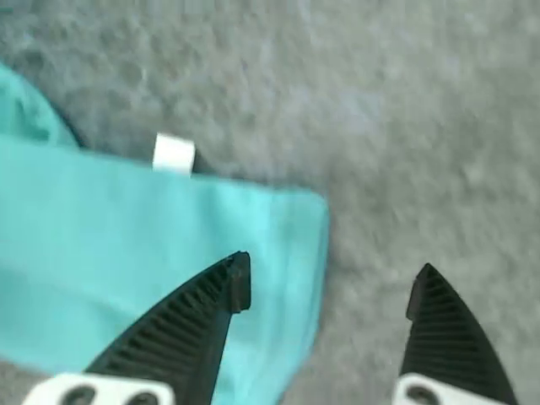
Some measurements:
<question>Hey, how wide's the small white tag at (173, 153) in meters?</question>
<answer>0.015 m.</answer>
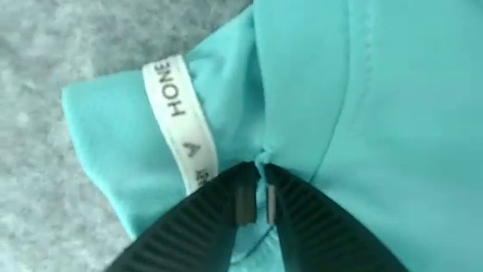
<question>Hey, how wide's the white neck label at (182, 122) in meters?</question>
<answer>0.011 m.</answer>
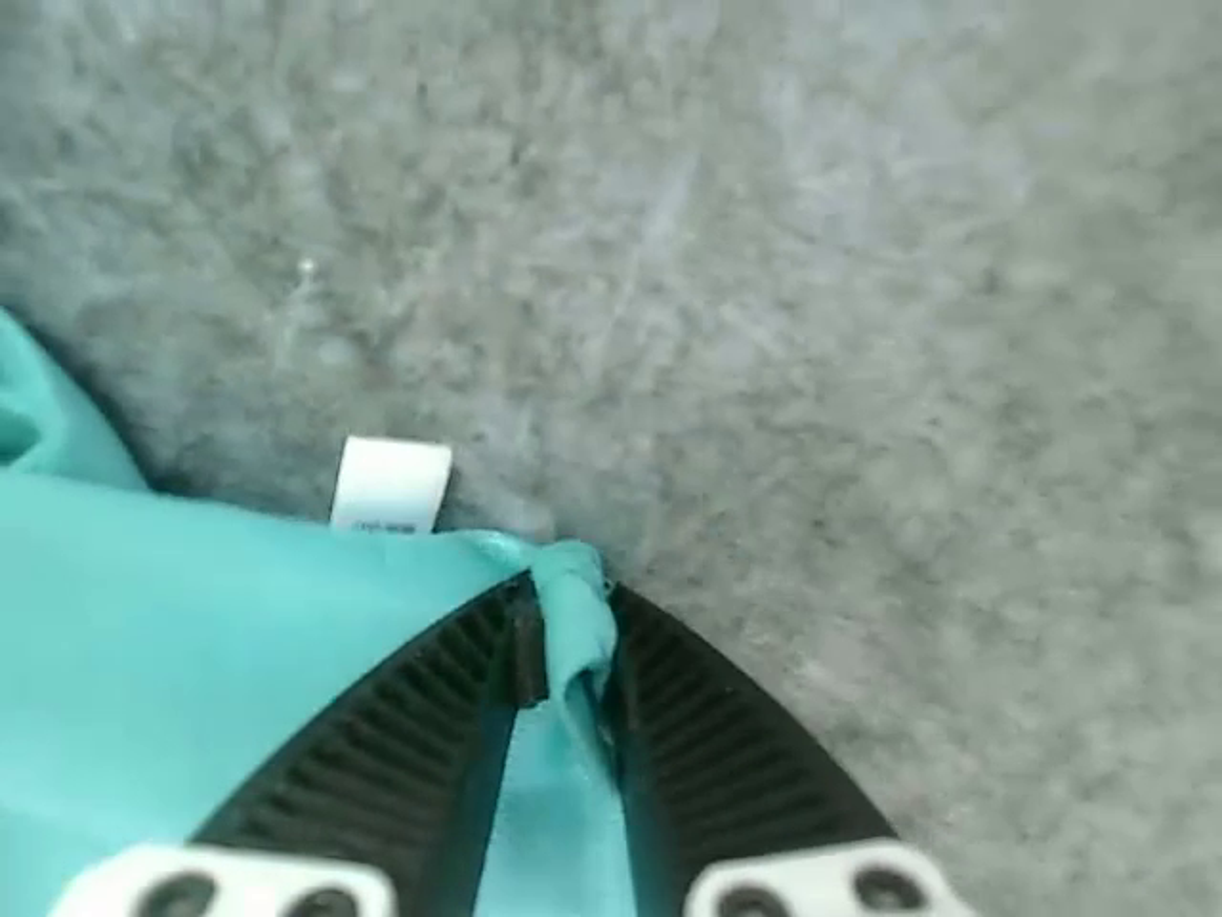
<question>Hey, how wide's the white tag at (390, 482) in meters?</question>
<answer>0.015 m.</answer>
